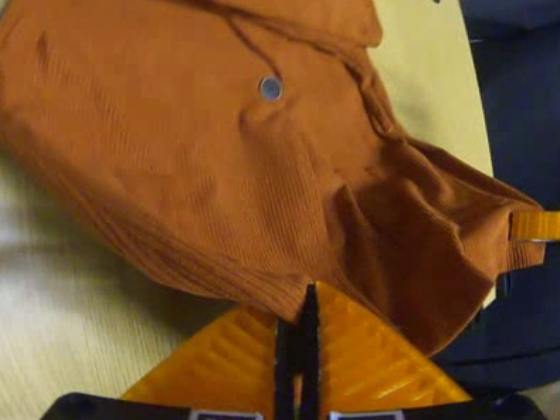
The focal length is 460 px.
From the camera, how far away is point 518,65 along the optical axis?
83.6 cm

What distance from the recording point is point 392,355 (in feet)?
0.368

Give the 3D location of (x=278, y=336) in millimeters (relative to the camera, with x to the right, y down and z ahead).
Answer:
(-1, 41, 123)

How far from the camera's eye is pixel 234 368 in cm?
10.7

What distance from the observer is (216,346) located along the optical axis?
0.117 metres

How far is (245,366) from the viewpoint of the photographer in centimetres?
10.8

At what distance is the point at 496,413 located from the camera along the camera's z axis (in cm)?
7.6

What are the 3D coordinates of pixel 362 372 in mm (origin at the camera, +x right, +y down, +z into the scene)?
(19, 47, 105)

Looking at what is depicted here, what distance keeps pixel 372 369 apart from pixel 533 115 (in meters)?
1.056

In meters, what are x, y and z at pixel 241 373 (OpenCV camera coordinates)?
(-0.010, 0.046, 0.105)

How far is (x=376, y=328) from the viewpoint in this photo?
0.127m

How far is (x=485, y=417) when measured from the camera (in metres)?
0.075

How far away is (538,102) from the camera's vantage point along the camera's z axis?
2.970 feet
